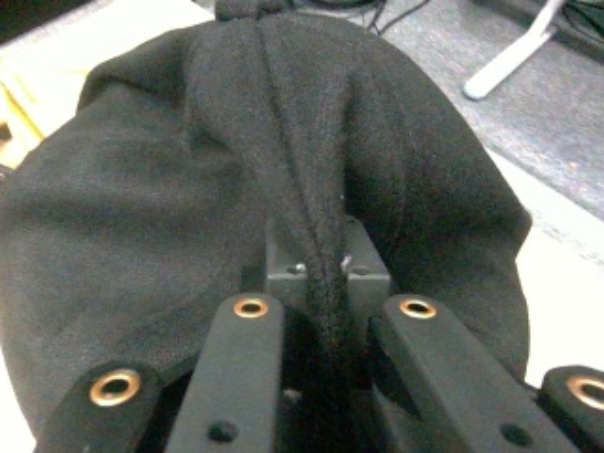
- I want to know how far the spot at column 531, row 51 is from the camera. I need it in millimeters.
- Roughly 1489 millimeters.
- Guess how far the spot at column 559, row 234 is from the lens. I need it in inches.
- Roughly 46.1 inches.
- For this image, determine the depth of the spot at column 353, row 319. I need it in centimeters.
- Roughly 8.6 centimeters.
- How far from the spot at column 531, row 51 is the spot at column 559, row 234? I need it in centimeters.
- Roughly 71.5 centimeters.
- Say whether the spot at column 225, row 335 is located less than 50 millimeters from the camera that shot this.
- No.
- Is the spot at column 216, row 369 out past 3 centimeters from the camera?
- Yes.
